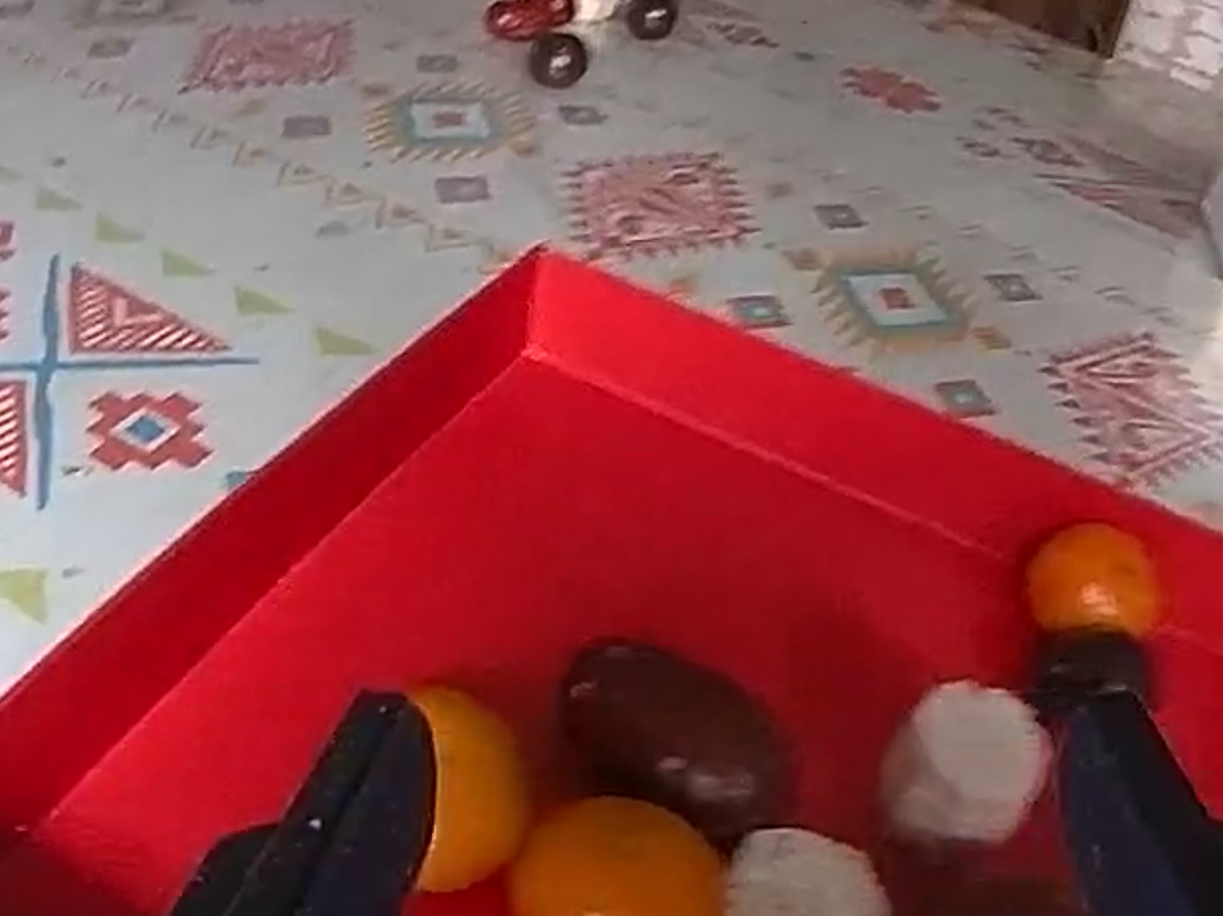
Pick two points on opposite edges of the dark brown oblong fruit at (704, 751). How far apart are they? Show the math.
Physical span ≈ 4.8 cm
Edges: (565, 672), (789, 799)
Span in pixels = √((789 - 565)² + (799 - 672)²) = 257 px
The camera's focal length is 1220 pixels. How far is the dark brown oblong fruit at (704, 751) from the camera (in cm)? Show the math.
Distance from the camera = focal length · physical span / span in pixels = 1220 · 4.8 / 257 = 22.8 cm
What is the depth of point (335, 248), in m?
0.363
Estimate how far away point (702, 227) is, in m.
0.431
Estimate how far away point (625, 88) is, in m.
0.519
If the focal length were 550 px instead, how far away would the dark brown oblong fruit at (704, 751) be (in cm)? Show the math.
Distance from the camera = focal length · physical span / span in pixels = 550 · 4.8 / 257 = 10.3 cm
